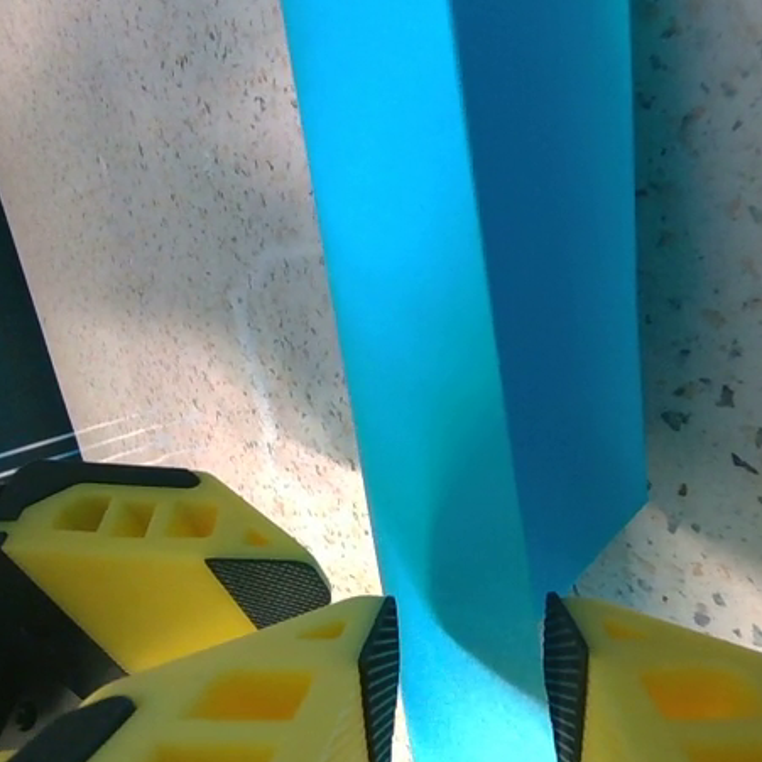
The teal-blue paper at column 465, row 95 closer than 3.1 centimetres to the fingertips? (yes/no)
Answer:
no
